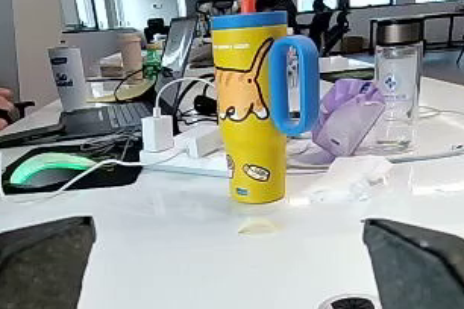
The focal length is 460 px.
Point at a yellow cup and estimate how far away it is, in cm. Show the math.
Position in the image: (241, 38)
Edges: (261, 14), (277, 198)
Span in the image = √((277 − 261)² + (198 − 14)²) = 185 px
Physical span ≈ 20.4 cm
Depth = focal length × physical span / span in the image = 460 × 20.4 / 185 = 50.7 cm
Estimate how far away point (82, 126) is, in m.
1.016
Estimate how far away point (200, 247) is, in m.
0.437
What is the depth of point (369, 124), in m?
0.638
